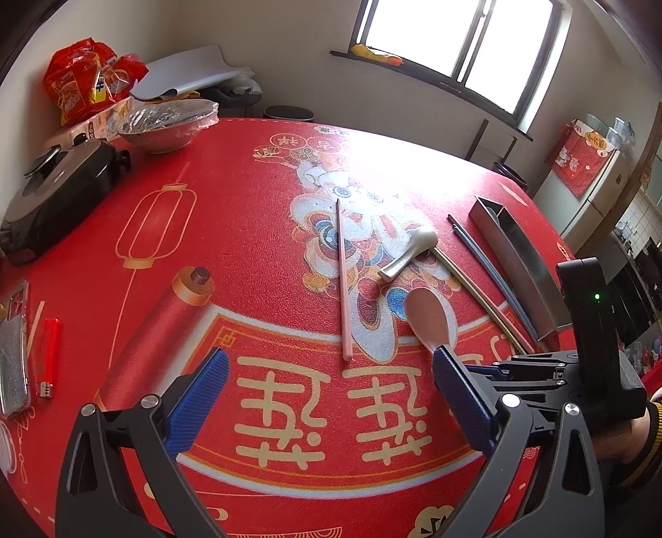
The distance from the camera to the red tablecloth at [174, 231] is 0.248 metres.
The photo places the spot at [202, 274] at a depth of 0.224 metres.
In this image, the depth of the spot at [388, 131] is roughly 1.237 metres.
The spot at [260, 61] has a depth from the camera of 0.845 metres.
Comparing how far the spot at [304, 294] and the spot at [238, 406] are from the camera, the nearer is the spot at [238, 406].
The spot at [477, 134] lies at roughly 1.258 metres from the camera.
